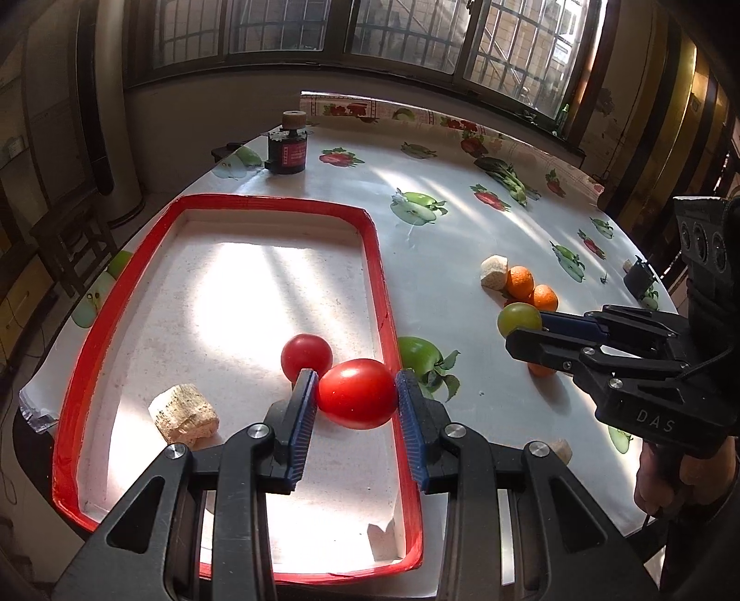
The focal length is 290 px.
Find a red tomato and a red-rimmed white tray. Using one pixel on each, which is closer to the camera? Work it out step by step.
Red tomato: at (358, 397), depth ≈ 10.6 cm
Red-rimmed white tray: at (230, 274), depth ≈ 22.5 cm
Depths: 10.6 < 22.5
Closer to the camera: red tomato
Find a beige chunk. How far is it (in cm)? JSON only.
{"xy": [181, 412], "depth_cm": 11.5}
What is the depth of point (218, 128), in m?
1.268
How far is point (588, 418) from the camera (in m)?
0.188
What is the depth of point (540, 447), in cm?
6.4
